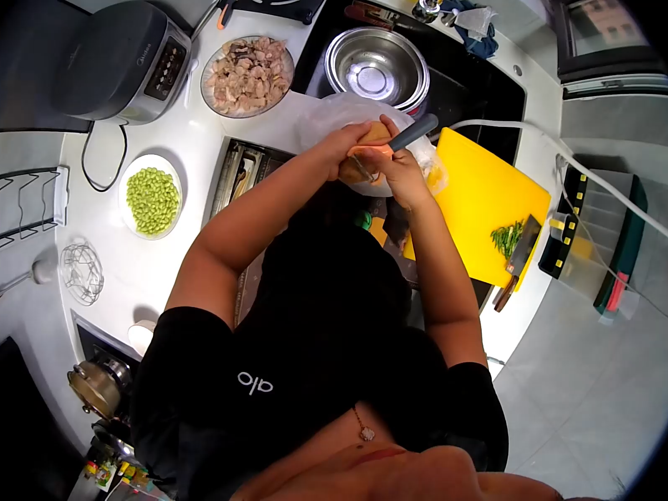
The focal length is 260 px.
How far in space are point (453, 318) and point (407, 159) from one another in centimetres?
23.3

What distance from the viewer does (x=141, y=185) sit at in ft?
1.562

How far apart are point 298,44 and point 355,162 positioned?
0.363m

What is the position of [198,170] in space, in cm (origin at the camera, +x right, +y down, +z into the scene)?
(-30.8, -18.4, 50.9)

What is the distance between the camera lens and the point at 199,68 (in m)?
0.427

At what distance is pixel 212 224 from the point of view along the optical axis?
1.048ft

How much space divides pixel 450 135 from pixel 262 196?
0.443 m

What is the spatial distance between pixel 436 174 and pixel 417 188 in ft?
0.738

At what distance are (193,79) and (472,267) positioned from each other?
2.763 ft

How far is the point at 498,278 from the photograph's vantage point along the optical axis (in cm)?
64.1

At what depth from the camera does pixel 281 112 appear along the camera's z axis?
482 mm

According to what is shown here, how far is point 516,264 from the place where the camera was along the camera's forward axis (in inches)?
25.10

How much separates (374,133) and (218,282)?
0.314m

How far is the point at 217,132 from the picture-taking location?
48.9 centimetres

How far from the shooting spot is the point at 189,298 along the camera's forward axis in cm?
25.5

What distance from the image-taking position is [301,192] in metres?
0.346

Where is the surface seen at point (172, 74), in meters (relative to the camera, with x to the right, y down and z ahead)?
(-0.310, -0.350, 0.341)

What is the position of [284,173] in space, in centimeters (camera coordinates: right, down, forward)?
(-6.5, -10.4, 32.9)
